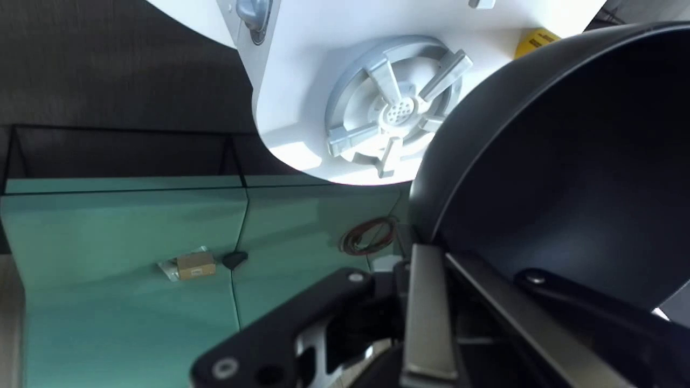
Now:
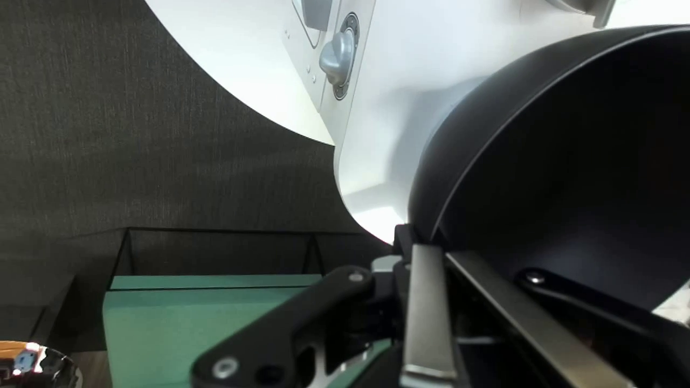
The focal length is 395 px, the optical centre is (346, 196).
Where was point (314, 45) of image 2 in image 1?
out of view
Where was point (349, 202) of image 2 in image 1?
[266, 139]
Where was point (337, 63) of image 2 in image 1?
[253, 12]
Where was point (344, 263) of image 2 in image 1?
[262, 163]
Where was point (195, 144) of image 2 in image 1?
[87, 31]
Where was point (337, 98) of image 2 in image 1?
[255, 42]
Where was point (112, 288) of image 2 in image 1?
[7, 192]
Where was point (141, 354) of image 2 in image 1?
[53, 256]
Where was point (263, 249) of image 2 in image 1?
[177, 150]
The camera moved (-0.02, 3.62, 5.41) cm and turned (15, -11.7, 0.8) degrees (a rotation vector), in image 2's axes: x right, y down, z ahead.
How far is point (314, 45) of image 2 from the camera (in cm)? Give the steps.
Same point in image 1: out of view, so can't triangulate
Depth ~ 36.3 cm
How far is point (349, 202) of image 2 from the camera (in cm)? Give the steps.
Same point in image 1: (266, 139)
Lens distortion: small
Corrected for the turn = (266, 139) rotated by (-15, 11.7, -0.8) degrees = (348, 244)
Parallax in y = 244 - 202 = 42 px
Pixels from centre = 244 - 196 = 48 px
Depth = (focal length * move down - pixels from centre * move ahead) / parallax = (395 * 3.62 - 48 * 5.41) / 42 = (1429.9 - 259.68) / 42 = 1170.22 / 42 = 27.9 cm
